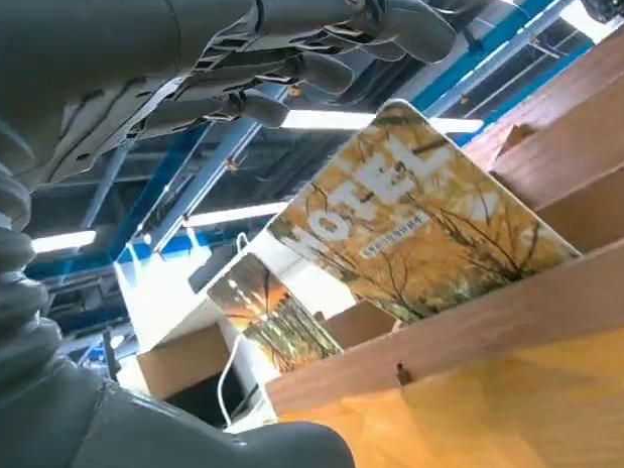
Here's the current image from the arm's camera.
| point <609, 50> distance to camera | 17 centimeters |
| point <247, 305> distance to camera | 16 centimeters |
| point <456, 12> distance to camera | 301 centimeters |
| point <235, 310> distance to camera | 17 centimeters |
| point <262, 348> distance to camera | 18 centimeters |
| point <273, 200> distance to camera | 454 centimeters |
